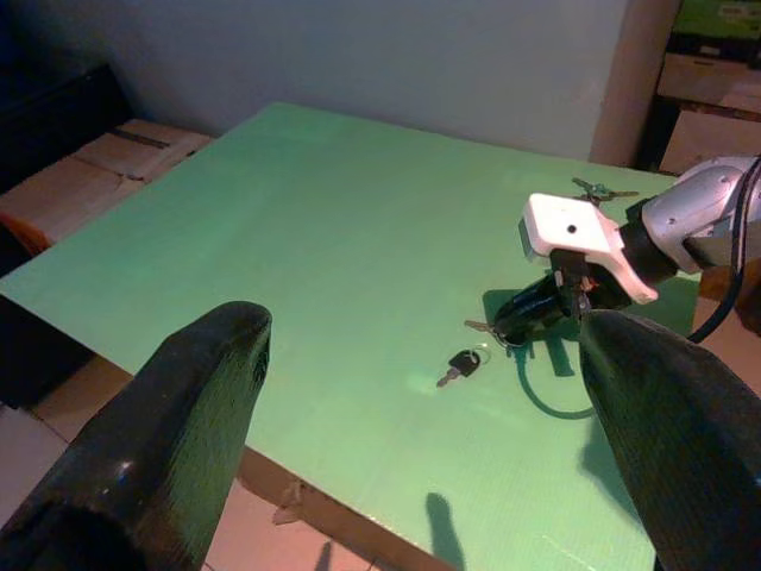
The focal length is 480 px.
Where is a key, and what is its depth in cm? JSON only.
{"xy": [466, 362], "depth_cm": 38.8}
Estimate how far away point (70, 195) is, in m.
0.79
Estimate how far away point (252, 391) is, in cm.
9.4
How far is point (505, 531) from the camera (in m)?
0.30
